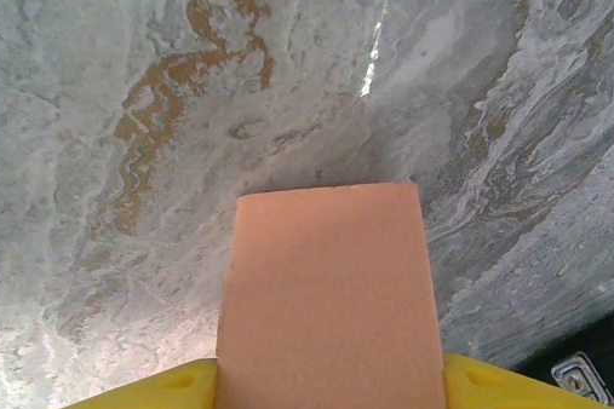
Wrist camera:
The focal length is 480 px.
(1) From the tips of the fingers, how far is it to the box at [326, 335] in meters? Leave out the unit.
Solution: 0.013
